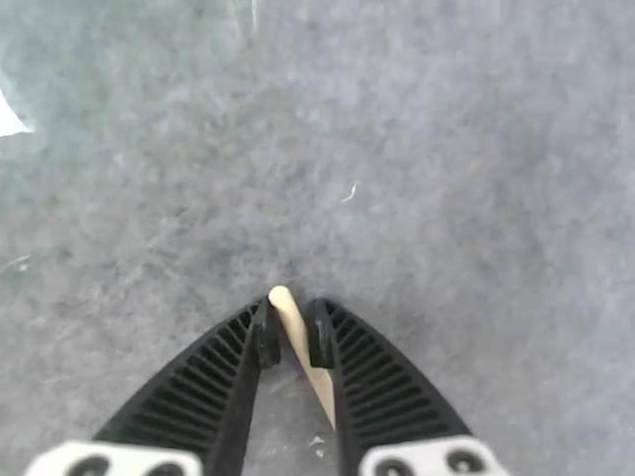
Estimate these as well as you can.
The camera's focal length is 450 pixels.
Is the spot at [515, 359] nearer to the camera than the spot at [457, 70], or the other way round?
spot at [457, 70]
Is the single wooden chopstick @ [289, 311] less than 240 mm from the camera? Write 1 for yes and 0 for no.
1
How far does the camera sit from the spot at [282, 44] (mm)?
98
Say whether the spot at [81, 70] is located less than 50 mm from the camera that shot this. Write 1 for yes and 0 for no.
0
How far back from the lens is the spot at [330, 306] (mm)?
113
